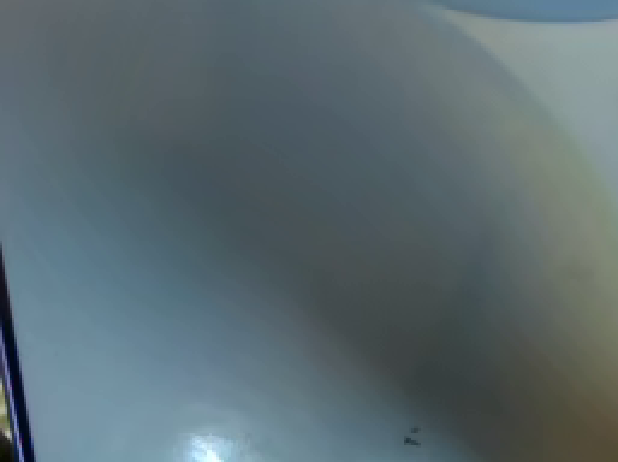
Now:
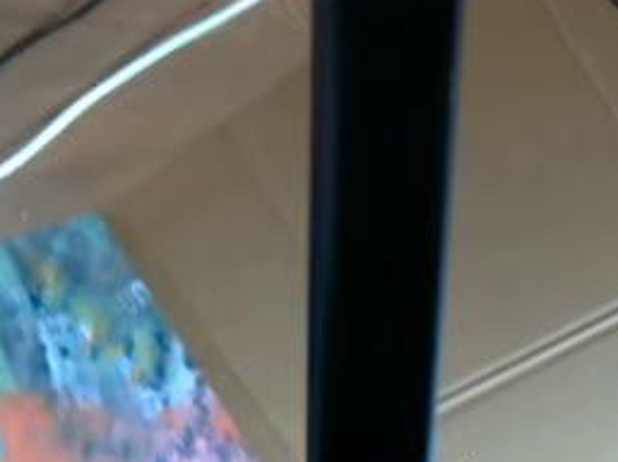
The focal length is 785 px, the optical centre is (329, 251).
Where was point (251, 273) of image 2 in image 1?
hidden
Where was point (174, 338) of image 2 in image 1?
hidden
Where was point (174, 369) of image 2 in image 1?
hidden
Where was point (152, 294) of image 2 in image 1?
hidden
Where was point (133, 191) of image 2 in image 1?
hidden
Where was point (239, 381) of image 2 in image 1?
hidden
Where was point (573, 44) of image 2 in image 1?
out of view
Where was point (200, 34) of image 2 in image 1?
out of view
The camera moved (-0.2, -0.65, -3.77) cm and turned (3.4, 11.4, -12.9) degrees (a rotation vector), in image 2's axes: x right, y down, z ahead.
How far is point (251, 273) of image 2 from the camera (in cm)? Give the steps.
Same point in image 1: hidden, so can't triangulate
Depth by eye ≈ 98.2 cm
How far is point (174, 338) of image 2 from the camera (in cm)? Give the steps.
Same point in image 1: hidden, so can't triangulate
Depth by eye ≈ 104.5 cm
